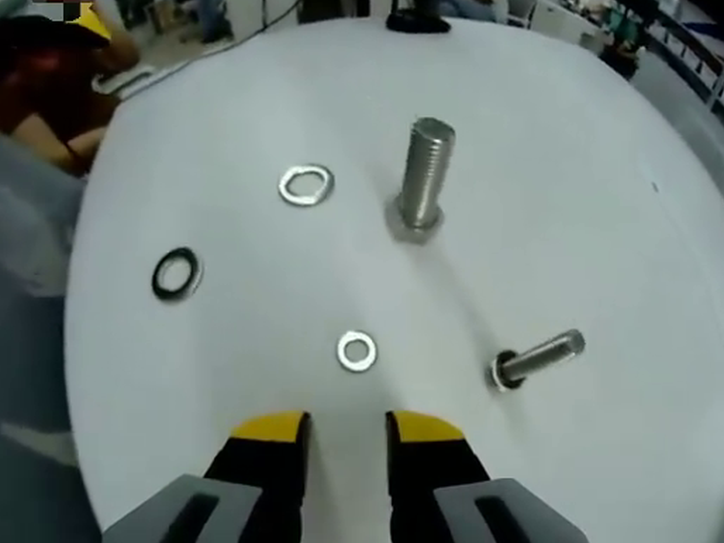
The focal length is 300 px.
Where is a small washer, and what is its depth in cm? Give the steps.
Location: (358, 351)
Edge pixels: (357, 332), (357, 373)
Span in the image = 373 − 332 = 41 px
Real span ≈ 1.9 cm
Distance = focal length × real span ÷ span in the image = 300 × 1.9 ÷ 41 = 13.9 cm
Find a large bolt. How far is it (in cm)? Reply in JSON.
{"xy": [420, 175], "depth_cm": 12.4}
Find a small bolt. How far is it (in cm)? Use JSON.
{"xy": [535, 356], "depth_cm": 9.6}
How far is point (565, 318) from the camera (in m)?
0.136
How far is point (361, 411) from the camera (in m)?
0.126
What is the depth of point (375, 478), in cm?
11.1
